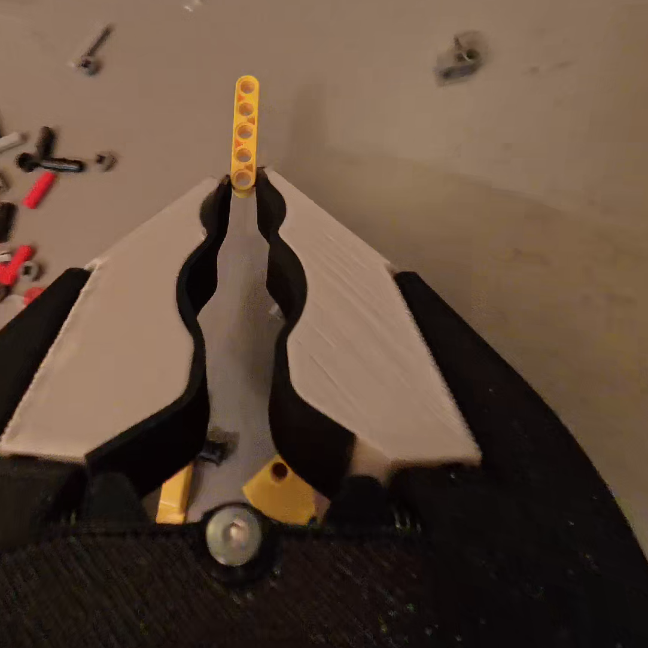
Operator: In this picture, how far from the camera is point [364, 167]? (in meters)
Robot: approximately 0.174 m
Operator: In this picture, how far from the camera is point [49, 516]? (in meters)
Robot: approximately 0.058 m
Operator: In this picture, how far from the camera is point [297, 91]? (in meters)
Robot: approximately 0.176 m
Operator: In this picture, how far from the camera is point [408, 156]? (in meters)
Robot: approximately 0.175 m
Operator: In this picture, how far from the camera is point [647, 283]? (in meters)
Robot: approximately 0.173 m
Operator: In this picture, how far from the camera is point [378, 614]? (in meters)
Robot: approximately 0.054 m
